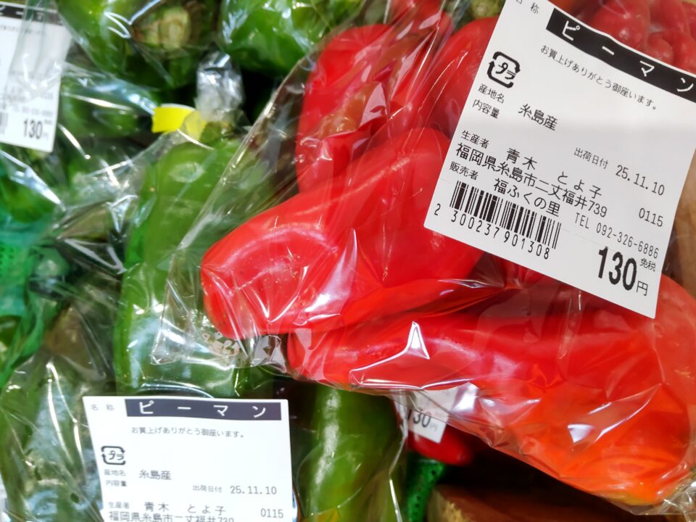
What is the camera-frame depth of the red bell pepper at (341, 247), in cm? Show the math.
Edge pixels: (201, 281), (441, 167)
Physical size across the line of sight ≈ 7.2 cm
Size in pixels = √((441 − 201)² + (281 − 167)²) = 266 px
Focal length ≈ 480 px
Distance from the camera = focal length × physical size / size in pixels = 480 × 7.2 / 266 = 13.0 cm
